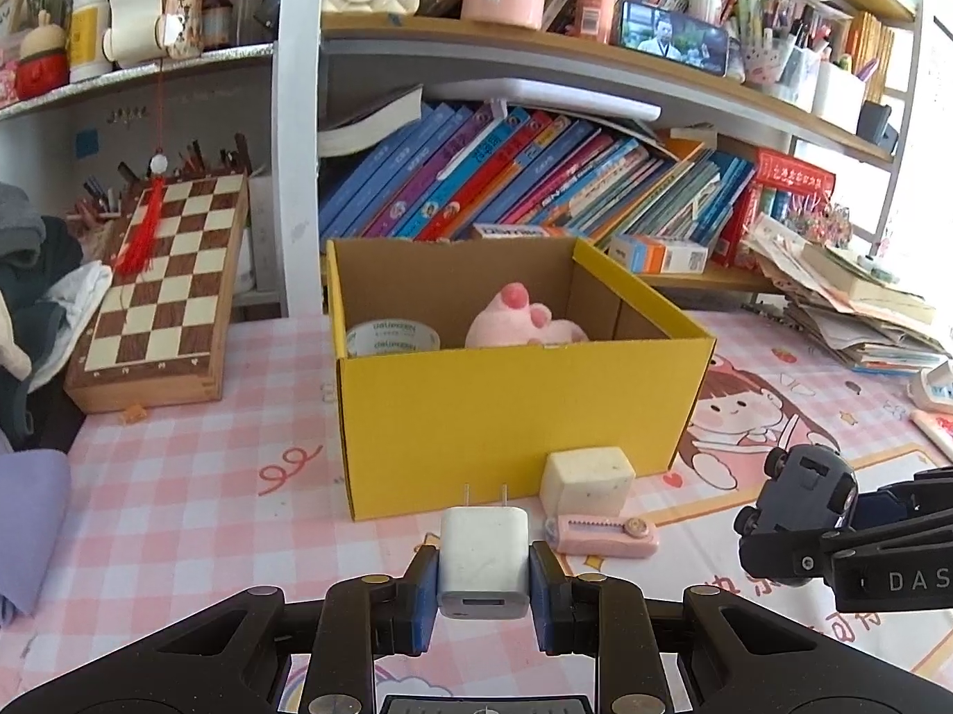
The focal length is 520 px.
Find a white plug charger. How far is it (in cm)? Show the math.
Position in the image: (484, 563)
Edge pixels: (482, 620), (485, 506)
Size in pixels = sqrt((485 - 482)^2 + (620 - 506)^2) = 114 px
Physical size ≈ 3.3 cm
Depth = focal length * physical size / size in pixels = 520 * 3.3 / 114 = 15.1 cm
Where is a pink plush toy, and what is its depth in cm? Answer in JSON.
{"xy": [523, 320], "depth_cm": 41.1}
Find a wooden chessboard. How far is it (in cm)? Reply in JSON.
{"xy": [162, 299], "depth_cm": 38.8}
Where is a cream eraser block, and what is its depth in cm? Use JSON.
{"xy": [588, 483], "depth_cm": 31.7}
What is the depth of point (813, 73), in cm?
48.9
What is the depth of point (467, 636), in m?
0.26
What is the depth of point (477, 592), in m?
0.13
